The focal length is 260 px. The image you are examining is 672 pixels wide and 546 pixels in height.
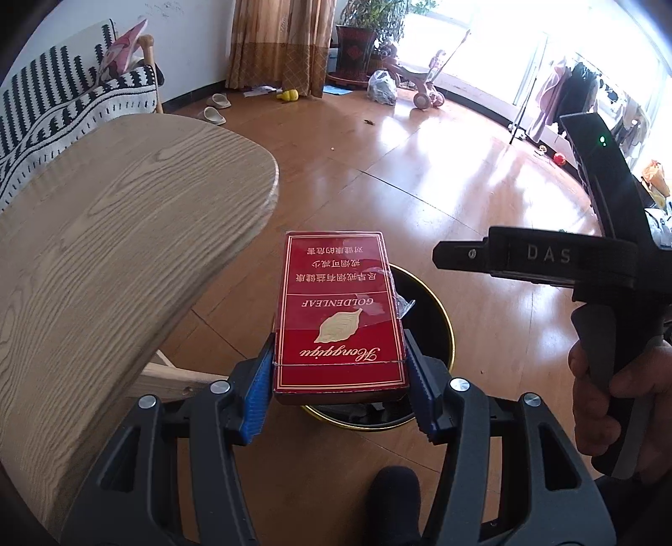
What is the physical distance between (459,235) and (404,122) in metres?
1.041

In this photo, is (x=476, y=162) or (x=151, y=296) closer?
(x=151, y=296)

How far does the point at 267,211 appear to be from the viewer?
17.2cm

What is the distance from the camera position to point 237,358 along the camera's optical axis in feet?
1.693

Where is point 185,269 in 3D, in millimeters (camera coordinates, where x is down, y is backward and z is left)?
(-1, -127, 85)

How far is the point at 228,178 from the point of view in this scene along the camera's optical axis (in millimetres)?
179

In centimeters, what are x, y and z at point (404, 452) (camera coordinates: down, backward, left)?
(38.0, -43.2, -14.3)

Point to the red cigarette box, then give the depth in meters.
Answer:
(340, 319), 0.111 meters

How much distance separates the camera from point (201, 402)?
65 mm

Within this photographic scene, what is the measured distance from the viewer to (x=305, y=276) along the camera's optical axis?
12.5 cm

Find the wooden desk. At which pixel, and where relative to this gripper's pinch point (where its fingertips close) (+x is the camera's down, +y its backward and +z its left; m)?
(126, 235), offset (-0.060, -0.005, 0.147)

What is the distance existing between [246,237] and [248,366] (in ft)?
0.304

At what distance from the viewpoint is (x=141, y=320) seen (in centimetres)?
10.5

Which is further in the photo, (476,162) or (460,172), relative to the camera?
(476,162)

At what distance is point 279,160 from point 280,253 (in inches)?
19.73

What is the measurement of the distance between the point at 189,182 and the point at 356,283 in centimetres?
15.6

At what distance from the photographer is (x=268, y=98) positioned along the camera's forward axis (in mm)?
1488

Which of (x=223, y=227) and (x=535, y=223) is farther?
(x=535, y=223)

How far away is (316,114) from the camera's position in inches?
52.66
